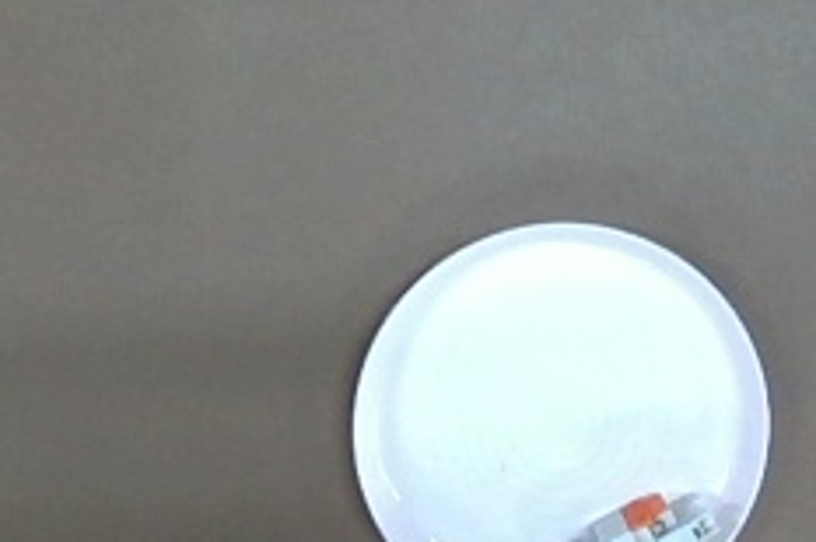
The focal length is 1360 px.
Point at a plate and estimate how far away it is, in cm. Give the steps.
Location: (562, 375)
Opposite edges: (355, 428), (768, 428)
Size in pixels = 768 − 355 = 413 px
True size ≈ 18.4 cm
Depth = focal length × true size / size in pixels = 1360 × 18.4 / 413 = 60.6 cm
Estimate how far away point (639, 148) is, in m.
0.60
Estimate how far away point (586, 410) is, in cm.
61.4
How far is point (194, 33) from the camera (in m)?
0.59
